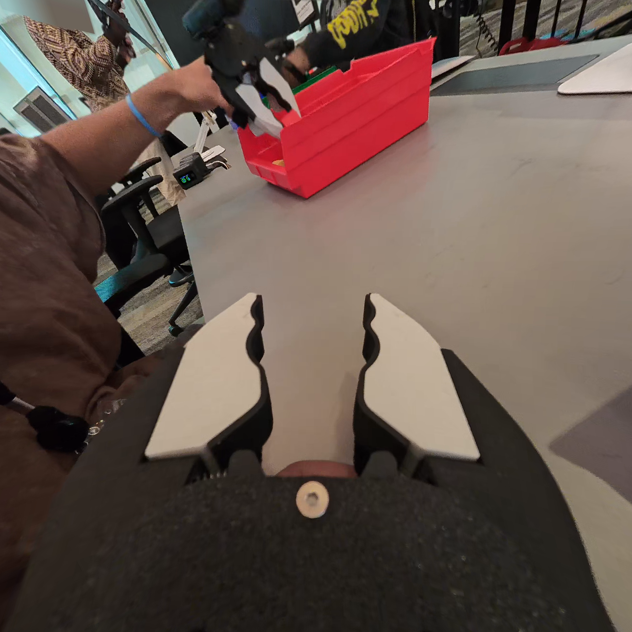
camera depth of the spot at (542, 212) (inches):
9.3
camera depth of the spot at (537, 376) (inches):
6.2
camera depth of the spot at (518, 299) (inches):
7.6
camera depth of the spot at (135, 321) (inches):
70.9
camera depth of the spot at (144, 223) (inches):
40.1
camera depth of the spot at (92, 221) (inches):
16.4
